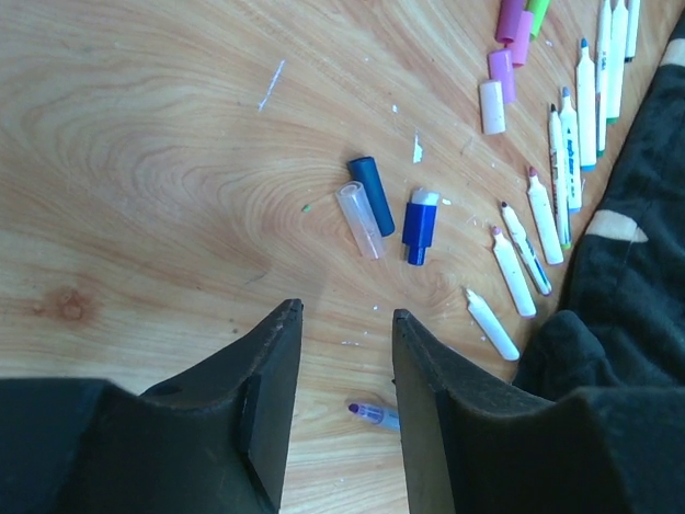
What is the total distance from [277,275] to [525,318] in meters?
0.269

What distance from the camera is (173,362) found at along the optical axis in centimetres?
16.0

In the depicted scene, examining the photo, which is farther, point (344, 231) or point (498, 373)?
point (498, 373)

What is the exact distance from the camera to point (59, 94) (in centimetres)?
12.1

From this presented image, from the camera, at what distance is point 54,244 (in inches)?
5.02

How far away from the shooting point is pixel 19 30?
0.113 meters

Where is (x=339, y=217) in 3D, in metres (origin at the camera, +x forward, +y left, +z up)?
(0.201, 0.001, 0.018)

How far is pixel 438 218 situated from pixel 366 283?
0.216 feet

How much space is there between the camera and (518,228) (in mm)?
308

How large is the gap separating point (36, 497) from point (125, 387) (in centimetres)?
13.4

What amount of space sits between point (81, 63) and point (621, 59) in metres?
0.423

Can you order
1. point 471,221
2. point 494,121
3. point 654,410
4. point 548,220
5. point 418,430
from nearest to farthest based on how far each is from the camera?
point 654,410
point 418,430
point 494,121
point 471,221
point 548,220

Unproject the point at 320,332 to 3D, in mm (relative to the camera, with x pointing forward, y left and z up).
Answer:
(208, 11, -37)

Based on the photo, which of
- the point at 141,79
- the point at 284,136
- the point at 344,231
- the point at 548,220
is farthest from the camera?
the point at 548,220

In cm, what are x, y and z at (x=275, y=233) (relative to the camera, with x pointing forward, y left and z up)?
(17.9, 2.8, 1.0)

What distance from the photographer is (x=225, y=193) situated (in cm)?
16.1

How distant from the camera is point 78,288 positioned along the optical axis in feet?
0.439

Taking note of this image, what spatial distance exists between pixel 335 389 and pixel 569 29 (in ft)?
1.018

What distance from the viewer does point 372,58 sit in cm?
19.5

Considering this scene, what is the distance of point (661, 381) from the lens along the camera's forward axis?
0.317 metres

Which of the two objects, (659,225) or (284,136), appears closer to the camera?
(284,136)

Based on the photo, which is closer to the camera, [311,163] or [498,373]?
[311,163]

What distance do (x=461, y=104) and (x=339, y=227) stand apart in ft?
0.366
